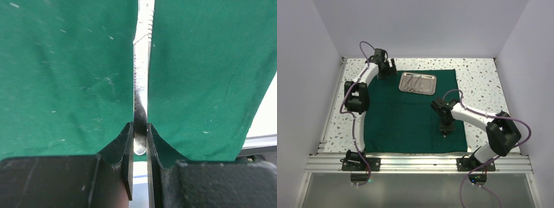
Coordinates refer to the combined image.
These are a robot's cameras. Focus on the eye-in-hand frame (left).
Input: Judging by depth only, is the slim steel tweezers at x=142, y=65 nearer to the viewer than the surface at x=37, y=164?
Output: No.
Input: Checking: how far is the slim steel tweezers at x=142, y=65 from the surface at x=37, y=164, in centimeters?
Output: 10.5
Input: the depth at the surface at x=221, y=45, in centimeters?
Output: 13.2
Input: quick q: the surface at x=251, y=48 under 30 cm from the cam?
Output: Yes.
